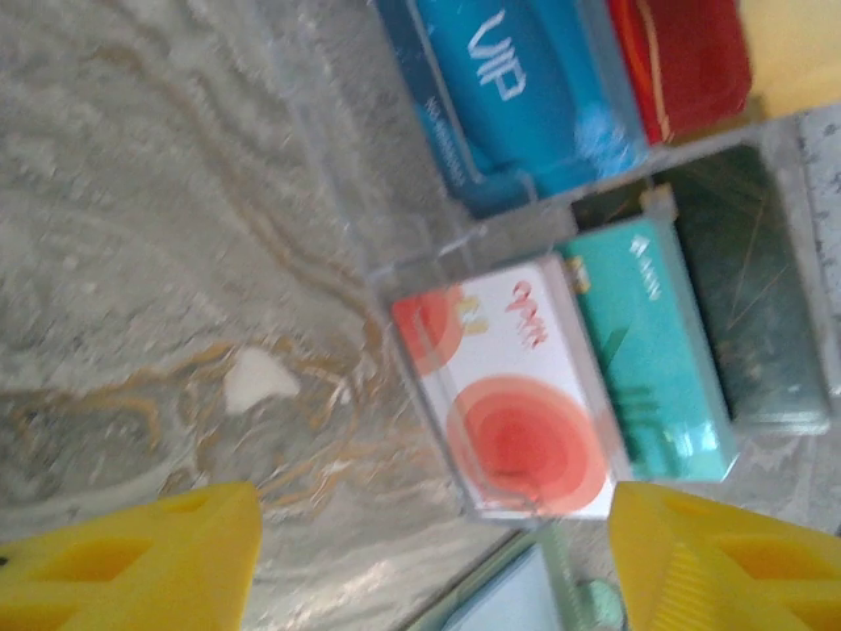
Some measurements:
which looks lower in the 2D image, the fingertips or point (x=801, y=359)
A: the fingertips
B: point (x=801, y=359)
A
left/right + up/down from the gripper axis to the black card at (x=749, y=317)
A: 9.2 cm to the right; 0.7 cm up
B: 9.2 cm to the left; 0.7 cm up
A
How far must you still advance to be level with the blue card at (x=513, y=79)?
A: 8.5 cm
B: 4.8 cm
A
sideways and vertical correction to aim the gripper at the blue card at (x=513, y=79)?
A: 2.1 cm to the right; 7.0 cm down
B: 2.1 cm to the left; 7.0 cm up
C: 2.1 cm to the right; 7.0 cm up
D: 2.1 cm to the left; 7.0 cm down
C
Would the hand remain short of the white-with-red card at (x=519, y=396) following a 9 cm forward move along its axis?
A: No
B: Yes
A
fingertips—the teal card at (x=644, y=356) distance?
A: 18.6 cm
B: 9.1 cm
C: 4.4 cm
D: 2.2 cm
B
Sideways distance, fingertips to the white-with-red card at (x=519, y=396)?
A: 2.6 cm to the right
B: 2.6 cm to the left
A
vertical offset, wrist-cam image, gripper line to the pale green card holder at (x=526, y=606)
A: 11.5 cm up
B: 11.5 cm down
B
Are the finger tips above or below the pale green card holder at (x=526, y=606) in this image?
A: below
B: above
B
